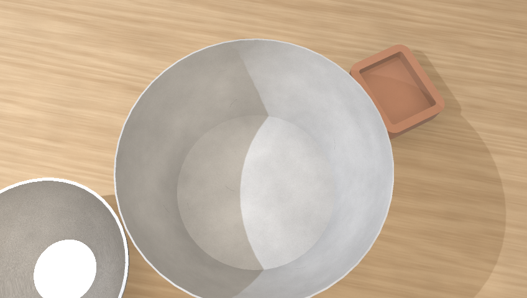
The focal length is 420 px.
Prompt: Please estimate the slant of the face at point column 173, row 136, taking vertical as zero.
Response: around 21°

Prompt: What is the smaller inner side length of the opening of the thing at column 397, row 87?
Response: around 4.7 cm

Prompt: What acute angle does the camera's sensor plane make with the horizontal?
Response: around 18°

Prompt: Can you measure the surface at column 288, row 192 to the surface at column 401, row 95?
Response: around 14.2 cm

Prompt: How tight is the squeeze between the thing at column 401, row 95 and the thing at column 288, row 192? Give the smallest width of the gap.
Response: around 4.5 cm

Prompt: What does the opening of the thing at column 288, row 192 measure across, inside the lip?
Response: around 18.9 cm

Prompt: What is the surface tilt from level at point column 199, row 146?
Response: around 0°

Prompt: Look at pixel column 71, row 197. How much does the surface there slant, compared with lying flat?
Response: around 57°

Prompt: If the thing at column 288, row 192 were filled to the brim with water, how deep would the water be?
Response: around 8.9 cm

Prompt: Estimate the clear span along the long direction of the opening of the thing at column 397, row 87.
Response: around 6.1 cm

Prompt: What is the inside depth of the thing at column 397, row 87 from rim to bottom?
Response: around 1.1 cm

